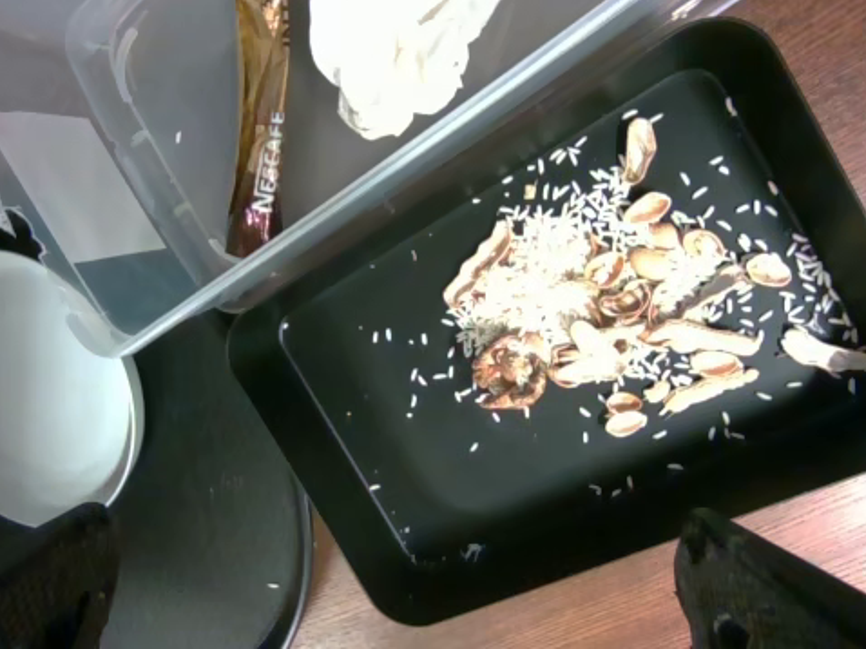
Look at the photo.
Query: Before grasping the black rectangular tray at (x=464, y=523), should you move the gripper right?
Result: Yes
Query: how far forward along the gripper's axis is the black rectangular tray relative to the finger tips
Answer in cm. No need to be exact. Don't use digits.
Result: Eighteen centimetres
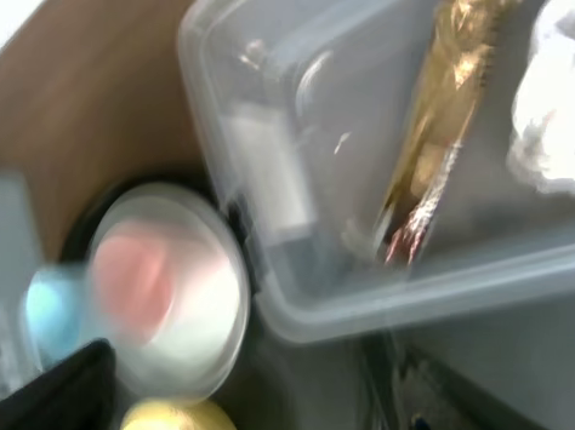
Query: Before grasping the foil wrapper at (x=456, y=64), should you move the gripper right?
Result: Yes
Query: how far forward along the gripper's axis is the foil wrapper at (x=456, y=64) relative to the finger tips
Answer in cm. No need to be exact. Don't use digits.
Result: Seventeen centimetres
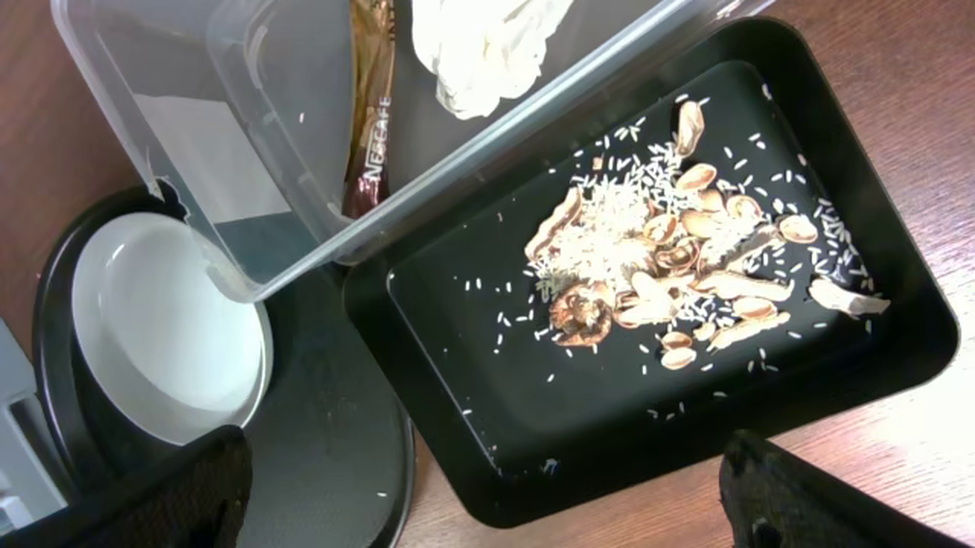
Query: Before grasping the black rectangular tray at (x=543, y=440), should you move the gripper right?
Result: Yes
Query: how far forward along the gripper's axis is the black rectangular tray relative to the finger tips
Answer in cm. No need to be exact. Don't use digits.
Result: Eighteen centimetres
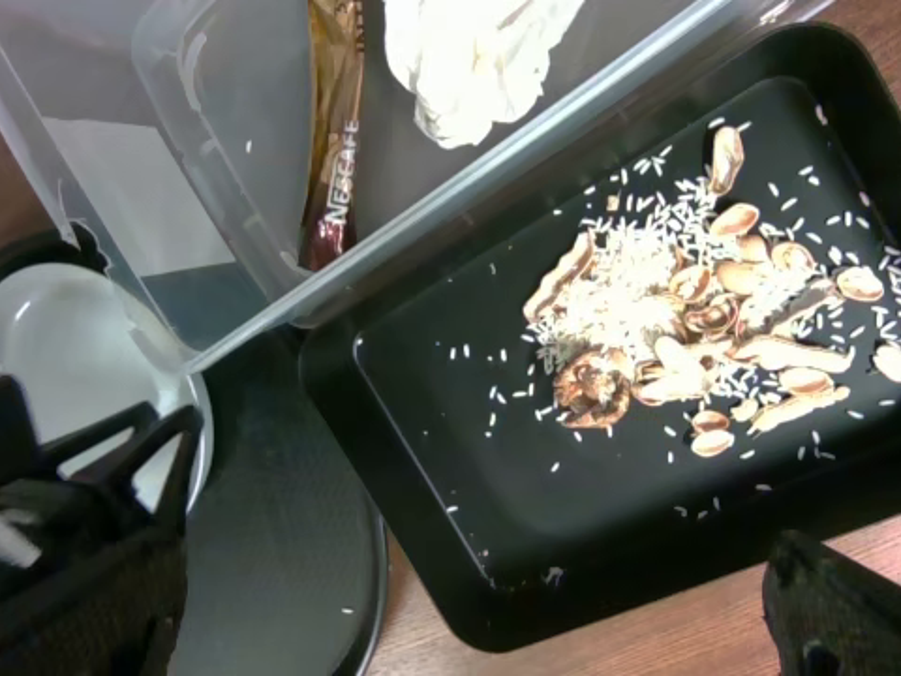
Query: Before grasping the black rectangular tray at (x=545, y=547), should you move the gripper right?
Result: Yes
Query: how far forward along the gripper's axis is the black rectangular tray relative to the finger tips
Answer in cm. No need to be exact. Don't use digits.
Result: Eighteen centimetres
